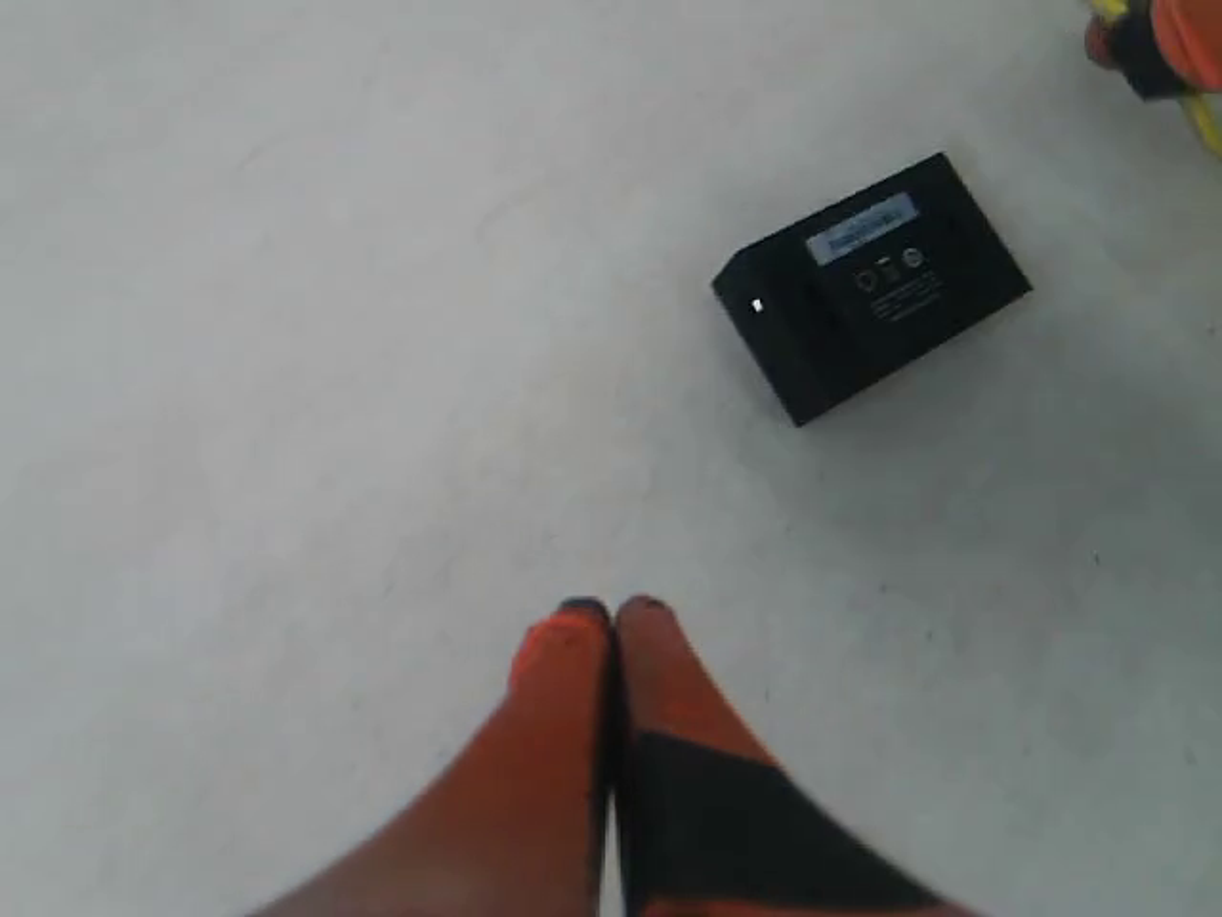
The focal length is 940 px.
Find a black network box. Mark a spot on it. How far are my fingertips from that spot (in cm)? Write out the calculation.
Where the fingertips would meet: pixel (621, 667), depth ≈ 12.0 cm
Black network box: pixel (854, 291), depth ≈ 26.7 cm
Forward = object depth - fingertip depth = 26.7 - 12.0 = 14.7 cm
Right of the fingertips ≈ 6.8 cm
Down from the fingertips ≈ -6.7 cm
Straight-line distance = sqrt(forward^2 + right^2 + down^2) = sqrt(14.7^2 + 6.8^2 + (-6.7)^2) = 17.5 cm
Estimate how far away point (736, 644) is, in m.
0.254
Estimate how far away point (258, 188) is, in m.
0.263
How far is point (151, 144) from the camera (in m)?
0.260
